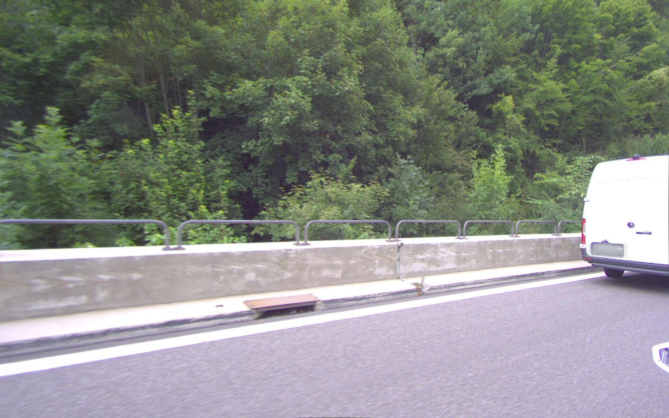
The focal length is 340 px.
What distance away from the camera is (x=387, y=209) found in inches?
560

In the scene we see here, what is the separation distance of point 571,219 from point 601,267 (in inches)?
39.1

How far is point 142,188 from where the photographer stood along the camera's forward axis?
10518 mm

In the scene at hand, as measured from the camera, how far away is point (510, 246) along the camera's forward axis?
341 inches

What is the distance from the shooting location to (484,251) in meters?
8.18

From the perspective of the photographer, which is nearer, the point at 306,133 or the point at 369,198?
the point at 369,198

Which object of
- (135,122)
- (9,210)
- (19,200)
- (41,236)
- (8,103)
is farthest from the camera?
(135,122)

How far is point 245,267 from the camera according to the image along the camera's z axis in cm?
528

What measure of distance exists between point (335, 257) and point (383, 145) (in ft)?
35.2

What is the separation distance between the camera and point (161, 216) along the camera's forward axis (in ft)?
32.0

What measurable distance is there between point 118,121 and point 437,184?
1502cm

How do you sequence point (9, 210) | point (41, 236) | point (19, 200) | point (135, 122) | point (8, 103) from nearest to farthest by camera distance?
point (9, 210) → point (19, 200) → point (41, 236) → point (8, 103) → point (135, 122)

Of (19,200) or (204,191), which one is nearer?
(19,200)

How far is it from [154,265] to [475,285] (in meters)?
5.78

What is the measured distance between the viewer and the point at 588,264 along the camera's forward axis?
6.53 meters

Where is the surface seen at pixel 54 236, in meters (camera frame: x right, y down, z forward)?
(-6.28, 0.53, 7.63)

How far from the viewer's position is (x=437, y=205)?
49.5 feet

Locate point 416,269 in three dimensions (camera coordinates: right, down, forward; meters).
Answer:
(1.64, 1.16, 7.08)

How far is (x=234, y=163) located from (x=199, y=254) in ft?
30.0

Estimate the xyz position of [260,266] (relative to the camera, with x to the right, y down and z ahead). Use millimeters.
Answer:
(-1201, 831, 5395)

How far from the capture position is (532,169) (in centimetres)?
2752

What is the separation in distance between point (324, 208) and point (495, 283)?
4.62 m

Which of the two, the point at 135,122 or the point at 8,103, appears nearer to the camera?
the point at 8,103
